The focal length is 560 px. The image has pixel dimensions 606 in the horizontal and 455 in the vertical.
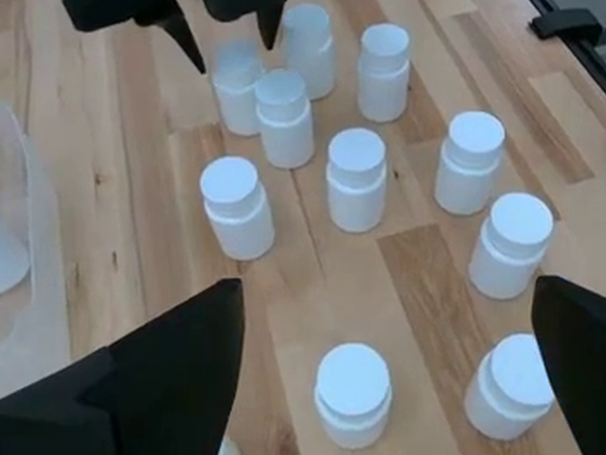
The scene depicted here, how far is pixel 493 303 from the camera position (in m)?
0.360

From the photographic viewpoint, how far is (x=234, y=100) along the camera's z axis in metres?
0.421

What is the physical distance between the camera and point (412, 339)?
35.3cm

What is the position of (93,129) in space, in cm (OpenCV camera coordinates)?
(-17.4, -8.2, 47.4)

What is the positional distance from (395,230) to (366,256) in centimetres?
2.9

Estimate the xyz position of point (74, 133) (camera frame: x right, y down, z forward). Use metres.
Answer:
(-0.189, -0.079, 0.475)

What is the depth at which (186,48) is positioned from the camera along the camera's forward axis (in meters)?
0.382

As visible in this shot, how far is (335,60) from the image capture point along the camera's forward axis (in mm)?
496

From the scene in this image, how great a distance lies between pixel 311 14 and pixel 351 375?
281mm

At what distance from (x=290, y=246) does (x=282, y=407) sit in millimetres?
112

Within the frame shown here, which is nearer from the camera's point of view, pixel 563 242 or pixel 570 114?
pixel 563 242

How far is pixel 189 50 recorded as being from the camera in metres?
0.386

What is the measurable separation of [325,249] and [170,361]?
0.322 metres

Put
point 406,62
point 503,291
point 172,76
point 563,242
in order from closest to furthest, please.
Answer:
point 503,291 → point 563,242 → point 406,62 → point 172,76

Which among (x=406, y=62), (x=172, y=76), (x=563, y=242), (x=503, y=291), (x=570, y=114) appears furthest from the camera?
(x=172, y=76)

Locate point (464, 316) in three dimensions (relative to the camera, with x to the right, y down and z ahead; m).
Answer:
(0.105, 0.058, 0.357)

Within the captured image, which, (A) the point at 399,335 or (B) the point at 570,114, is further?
(B) the point at 570,114

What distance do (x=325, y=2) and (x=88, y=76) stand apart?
0.768 feet

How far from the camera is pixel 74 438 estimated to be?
0.177 ft

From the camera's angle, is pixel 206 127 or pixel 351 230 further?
pixel 206 127

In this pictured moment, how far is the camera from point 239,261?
39.4 cm

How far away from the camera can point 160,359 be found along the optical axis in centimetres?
7.3

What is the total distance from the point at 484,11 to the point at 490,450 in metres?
0.400
